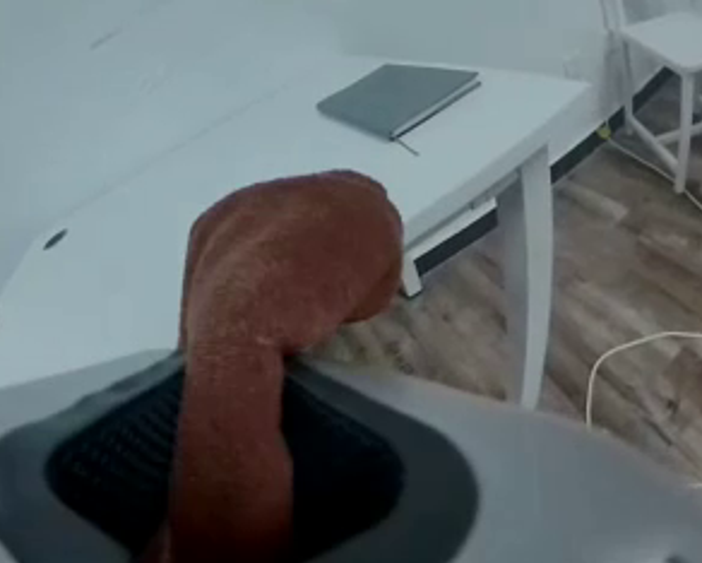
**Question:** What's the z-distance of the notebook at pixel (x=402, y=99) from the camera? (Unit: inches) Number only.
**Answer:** 18.8

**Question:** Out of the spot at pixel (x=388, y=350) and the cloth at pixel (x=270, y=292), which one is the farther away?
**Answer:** spot at pixel (x=388, y=350)

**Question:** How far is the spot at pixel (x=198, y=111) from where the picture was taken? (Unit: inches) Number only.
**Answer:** 28.2

